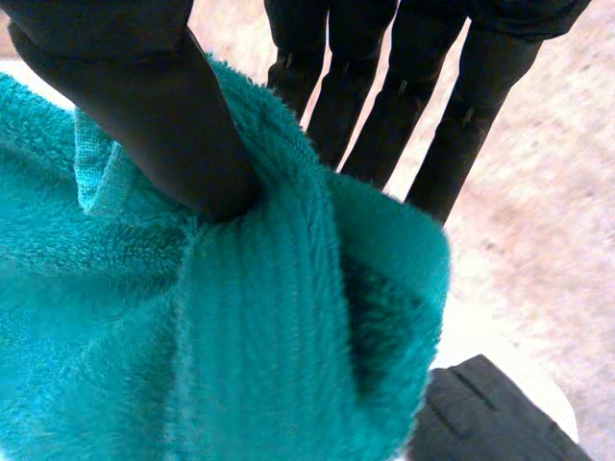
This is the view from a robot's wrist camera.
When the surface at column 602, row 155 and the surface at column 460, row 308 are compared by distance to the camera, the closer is the surface at column 602, row 155.
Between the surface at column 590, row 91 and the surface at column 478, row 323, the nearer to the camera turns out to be the surface at column 590, row 91.
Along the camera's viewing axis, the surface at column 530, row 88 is 52 cm out.
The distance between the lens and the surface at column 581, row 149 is 51 cm.
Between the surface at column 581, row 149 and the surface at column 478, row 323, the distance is 30 cm.
